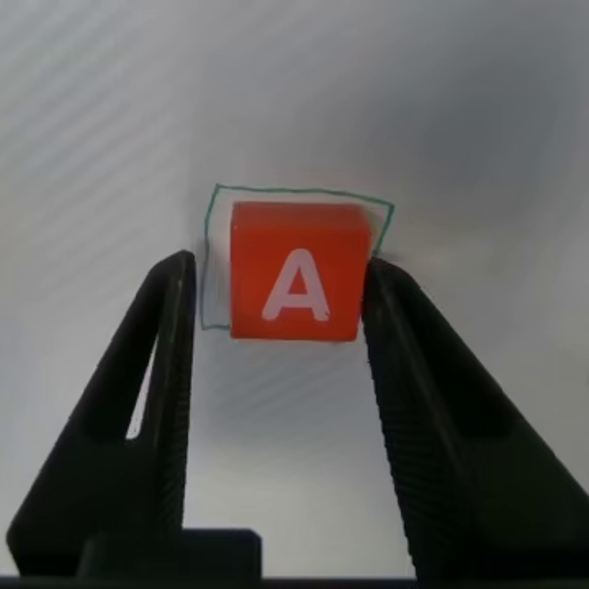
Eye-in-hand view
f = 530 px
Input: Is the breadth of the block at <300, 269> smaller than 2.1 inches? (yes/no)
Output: yes
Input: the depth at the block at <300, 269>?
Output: 4.4 inches
